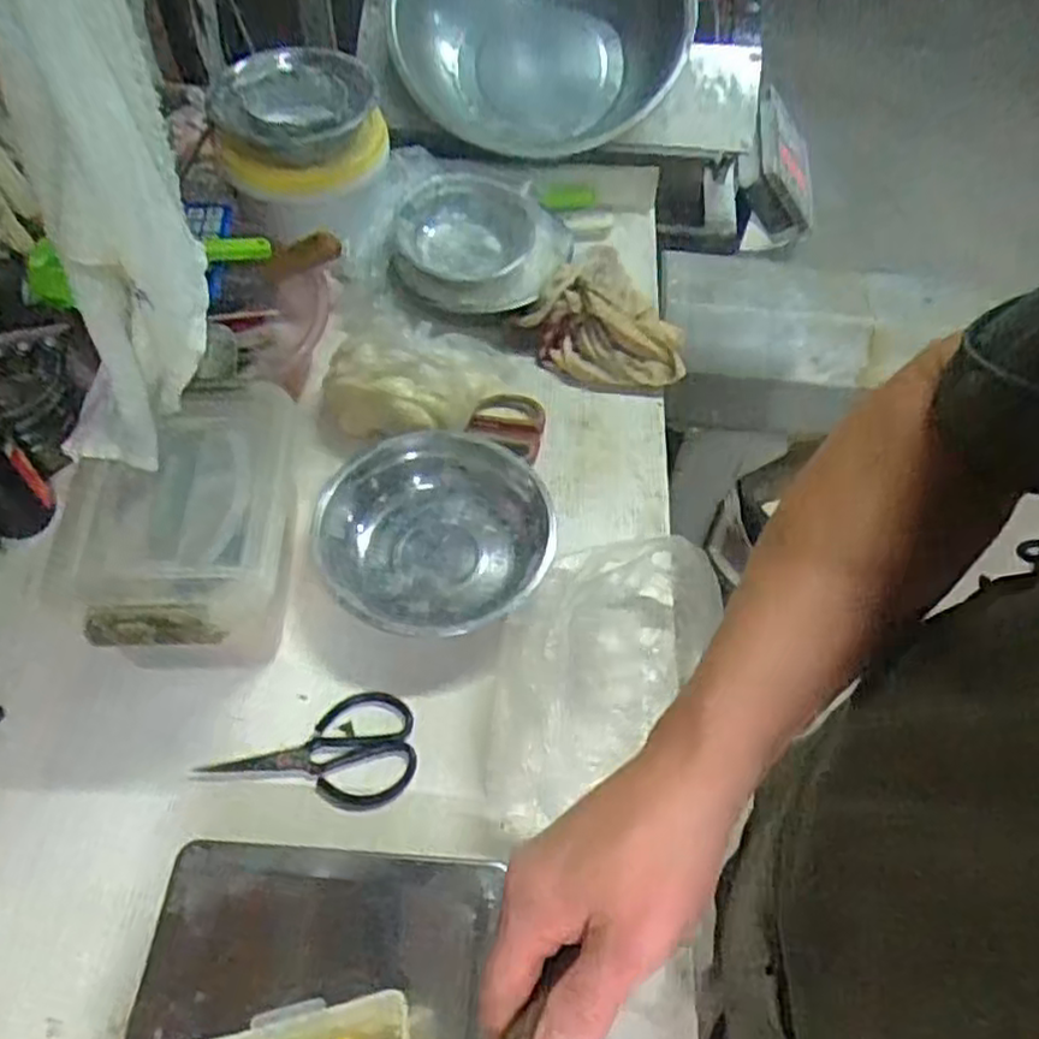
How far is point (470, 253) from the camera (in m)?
0.946
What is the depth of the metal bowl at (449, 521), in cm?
79.7
